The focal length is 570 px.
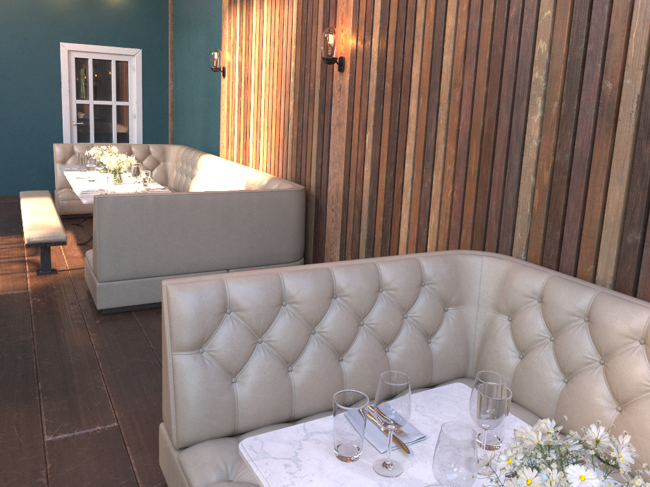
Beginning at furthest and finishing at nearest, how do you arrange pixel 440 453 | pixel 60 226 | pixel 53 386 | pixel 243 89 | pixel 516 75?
pixel 243 89, pixel 60 226, pixel 53 386, pixel 516 75, pixel 440 453

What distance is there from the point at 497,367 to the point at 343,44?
2.69 metres

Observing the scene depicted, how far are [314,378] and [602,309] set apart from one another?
1181mm

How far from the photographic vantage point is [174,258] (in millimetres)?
4212

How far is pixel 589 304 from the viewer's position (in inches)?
92.7

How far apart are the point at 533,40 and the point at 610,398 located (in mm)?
1639

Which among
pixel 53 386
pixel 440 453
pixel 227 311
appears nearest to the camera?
pixel 440 453

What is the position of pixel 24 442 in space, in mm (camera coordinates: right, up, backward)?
(-1344, -888, -2621)

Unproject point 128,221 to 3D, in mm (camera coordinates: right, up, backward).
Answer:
(-1370, 152, -3996)

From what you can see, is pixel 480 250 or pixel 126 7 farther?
pixel 126 7

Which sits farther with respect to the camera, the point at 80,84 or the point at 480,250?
the point at 80,84

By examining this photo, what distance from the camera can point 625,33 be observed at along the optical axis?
229 centimetres

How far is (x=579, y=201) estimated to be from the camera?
2.55 meters

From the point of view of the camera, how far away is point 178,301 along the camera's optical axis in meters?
2.15

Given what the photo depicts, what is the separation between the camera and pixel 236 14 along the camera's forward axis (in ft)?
20.0

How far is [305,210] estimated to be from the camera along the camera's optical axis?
4.97 m

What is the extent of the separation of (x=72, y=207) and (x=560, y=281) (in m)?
6.07

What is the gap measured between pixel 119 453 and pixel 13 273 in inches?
116

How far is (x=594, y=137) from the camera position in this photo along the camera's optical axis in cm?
248

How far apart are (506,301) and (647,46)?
1223 mm

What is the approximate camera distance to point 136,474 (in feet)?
8.05

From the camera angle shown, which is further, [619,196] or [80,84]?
[80,84]

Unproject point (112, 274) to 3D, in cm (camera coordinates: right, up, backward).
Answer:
(-149, -22, -403)
